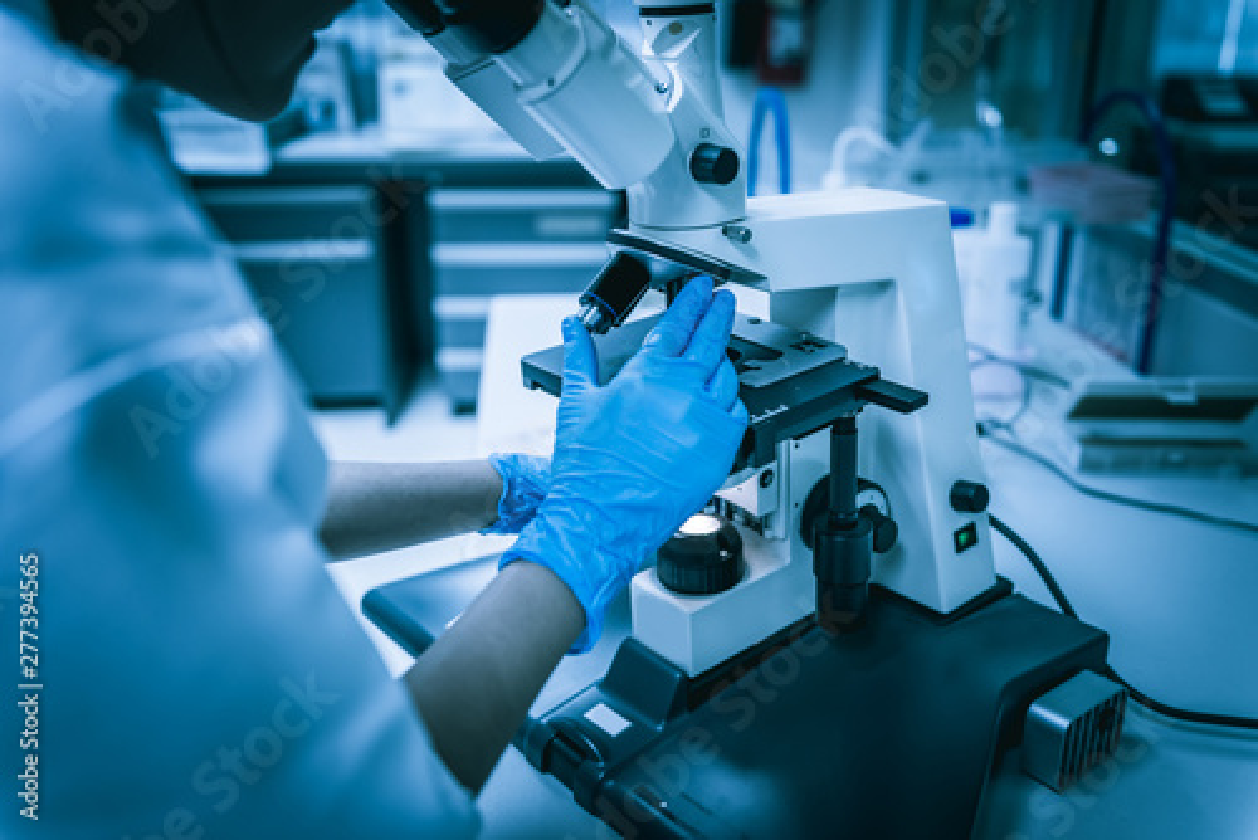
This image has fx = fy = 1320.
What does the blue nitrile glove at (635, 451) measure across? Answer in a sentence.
The width of the blue nitrile glove at (635, 451) is 0.085 m.

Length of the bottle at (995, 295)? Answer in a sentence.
The actual length of the bottle at (995, 295) is close to 0.170 m.

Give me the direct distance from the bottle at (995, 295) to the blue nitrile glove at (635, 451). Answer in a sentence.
The actual distance between the bottle at (995, 295) and the blue nitrile glove at (635, 451) is close to 0.620 m.

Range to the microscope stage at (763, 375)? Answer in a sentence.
Looking through the camera, the microscope stage at (763, 375) is about 0.690 m away.

